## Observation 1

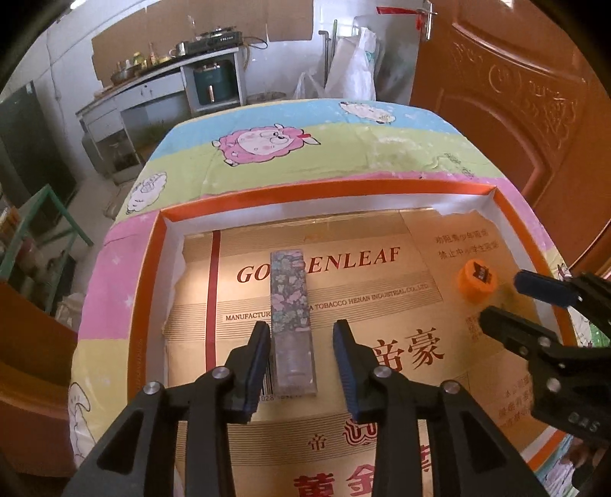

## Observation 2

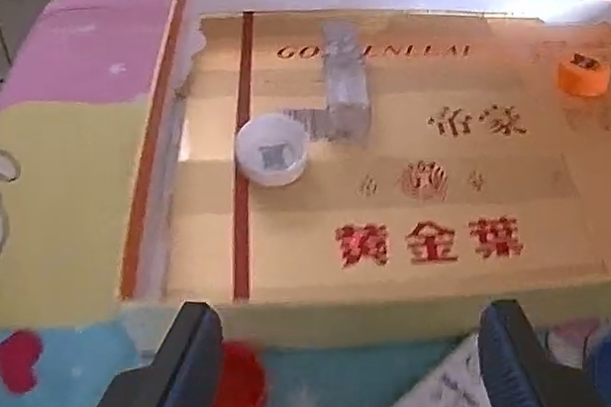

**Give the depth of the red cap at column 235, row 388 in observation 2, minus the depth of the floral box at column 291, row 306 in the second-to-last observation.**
6.8 cm.

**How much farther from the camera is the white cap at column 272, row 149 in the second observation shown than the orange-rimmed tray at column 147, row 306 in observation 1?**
13.3 cm.

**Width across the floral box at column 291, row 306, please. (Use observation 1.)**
1.9 cm.

